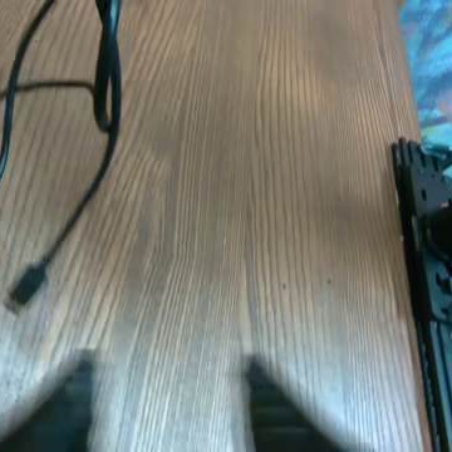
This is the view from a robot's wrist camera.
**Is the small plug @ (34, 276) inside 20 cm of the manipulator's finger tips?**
No

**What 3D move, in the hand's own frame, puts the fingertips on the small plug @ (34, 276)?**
11.7 cm to the left / 11.3 cm down / 21.3 cm forward

